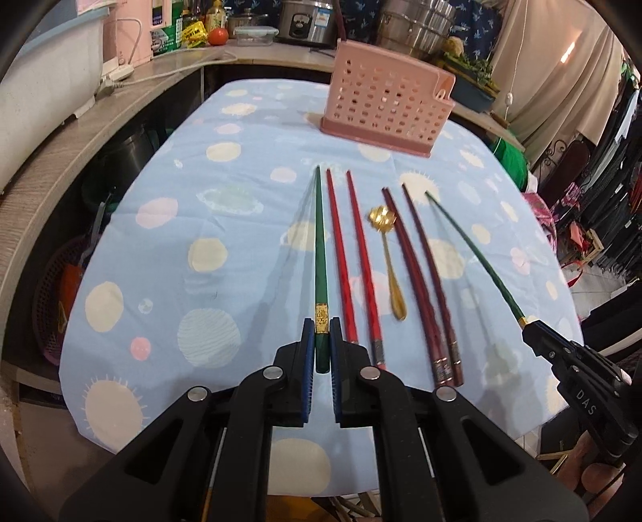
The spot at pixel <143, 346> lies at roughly 14.2 cm from the camera.
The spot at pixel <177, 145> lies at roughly 27.1 cm from the camera.
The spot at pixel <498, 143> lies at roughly 76.1 cm from the camera.
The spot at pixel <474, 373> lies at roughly 17.6 cm from the camera.
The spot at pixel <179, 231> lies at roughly 20.1 cm from the camera.
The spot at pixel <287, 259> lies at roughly 20.7 cm from the camera.
